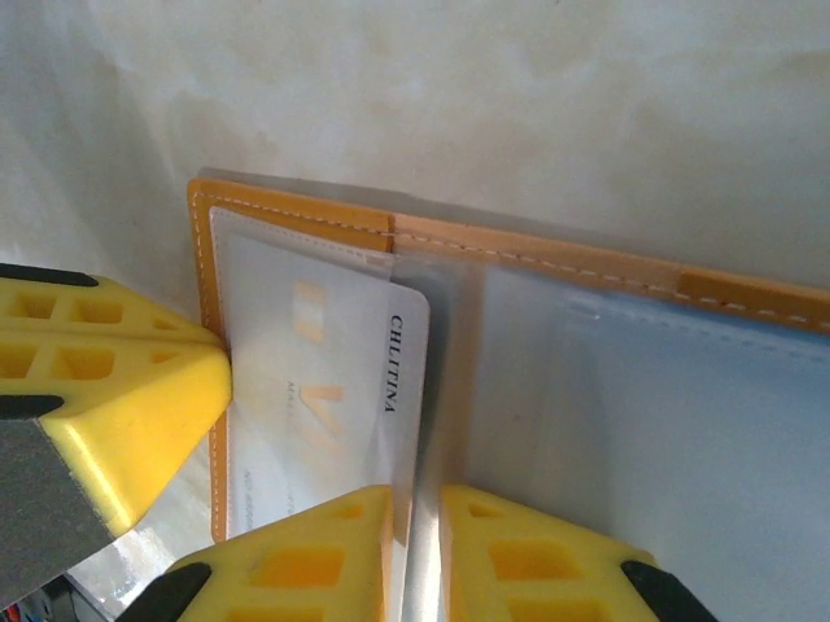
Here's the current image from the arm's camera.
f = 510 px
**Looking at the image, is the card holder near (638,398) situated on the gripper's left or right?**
right

